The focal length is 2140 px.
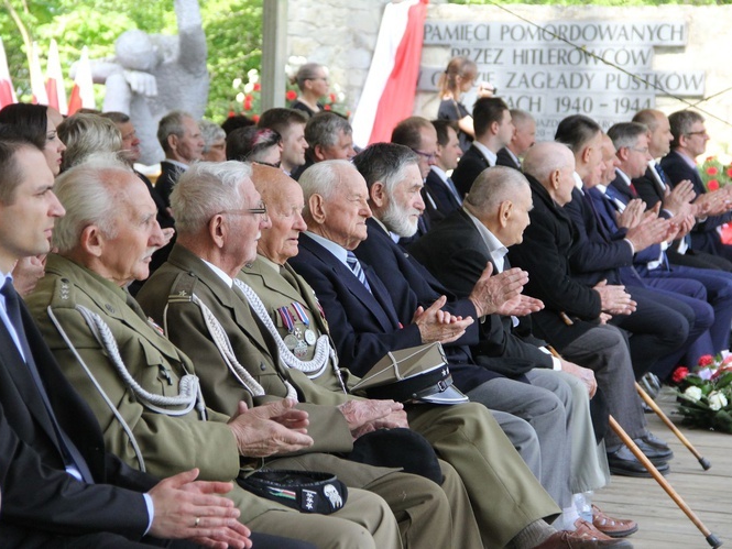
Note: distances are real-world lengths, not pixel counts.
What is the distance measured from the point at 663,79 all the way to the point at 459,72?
20.0 feet

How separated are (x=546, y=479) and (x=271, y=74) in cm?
786

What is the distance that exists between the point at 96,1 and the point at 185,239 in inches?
752

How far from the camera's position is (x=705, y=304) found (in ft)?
38.8

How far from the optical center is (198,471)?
14.2 ft

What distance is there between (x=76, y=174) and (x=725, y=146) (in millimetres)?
15624

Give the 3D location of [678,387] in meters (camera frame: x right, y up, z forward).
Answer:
(1.66, -0.60, 11.35)

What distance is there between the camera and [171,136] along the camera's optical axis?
36.8ft

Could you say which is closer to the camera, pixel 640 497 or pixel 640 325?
pixel 640 497

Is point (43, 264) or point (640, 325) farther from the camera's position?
point (640, 325)

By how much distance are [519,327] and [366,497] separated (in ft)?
11.8

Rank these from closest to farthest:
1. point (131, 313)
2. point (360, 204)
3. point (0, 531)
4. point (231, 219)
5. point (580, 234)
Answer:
point (0, 531) < point (131, 313) < point (231, 219) < point (360, 204) < point (580, 234)

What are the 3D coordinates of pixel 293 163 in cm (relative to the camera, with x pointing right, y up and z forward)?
(-37, 56, 1085)

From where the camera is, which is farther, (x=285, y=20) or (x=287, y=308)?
(x=285, y=20)

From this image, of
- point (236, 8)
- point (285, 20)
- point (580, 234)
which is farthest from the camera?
point (236, 8)

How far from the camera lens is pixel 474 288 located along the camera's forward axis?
7.62m

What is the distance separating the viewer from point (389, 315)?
23.7 feet

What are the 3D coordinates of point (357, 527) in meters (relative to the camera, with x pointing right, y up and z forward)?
(-0.02, -0.56, 4.71)

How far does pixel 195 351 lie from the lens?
533cm

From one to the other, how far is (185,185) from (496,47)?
17.1 m

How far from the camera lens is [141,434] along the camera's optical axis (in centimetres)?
455

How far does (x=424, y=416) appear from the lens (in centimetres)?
660

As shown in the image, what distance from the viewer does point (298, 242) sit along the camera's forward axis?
7.11m
